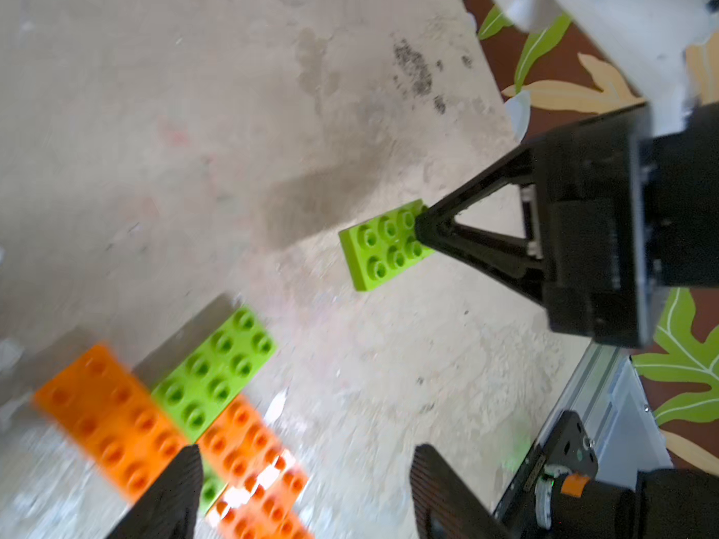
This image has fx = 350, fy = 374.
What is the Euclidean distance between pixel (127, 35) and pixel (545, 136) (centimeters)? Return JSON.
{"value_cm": 23.0}

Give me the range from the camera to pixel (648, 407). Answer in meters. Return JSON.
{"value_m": 0.566}

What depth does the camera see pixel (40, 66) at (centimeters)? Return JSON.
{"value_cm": 15.9}

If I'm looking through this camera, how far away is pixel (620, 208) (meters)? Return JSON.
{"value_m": 0.108}

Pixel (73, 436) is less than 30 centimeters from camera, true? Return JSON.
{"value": true}

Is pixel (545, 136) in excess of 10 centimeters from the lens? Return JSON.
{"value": true}

